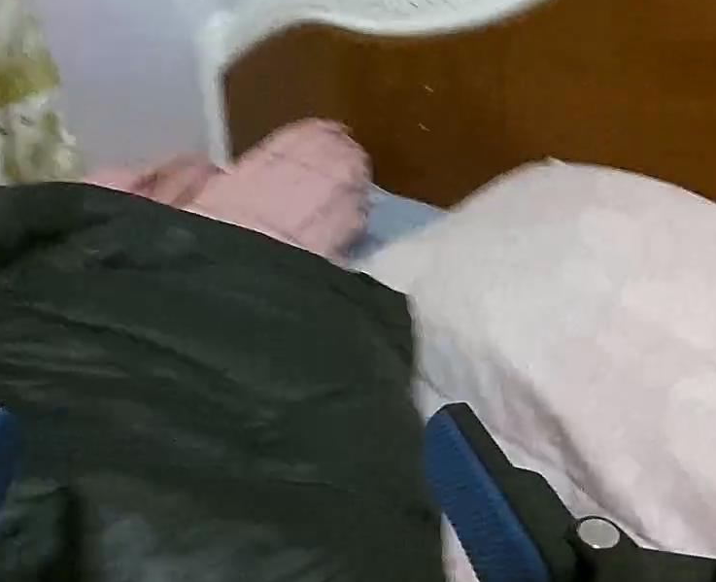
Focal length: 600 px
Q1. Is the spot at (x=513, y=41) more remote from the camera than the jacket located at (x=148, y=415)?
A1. Yep.

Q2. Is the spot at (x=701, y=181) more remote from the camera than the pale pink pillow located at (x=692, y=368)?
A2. Yep.

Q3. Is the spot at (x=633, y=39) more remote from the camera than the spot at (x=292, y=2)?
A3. Nope.

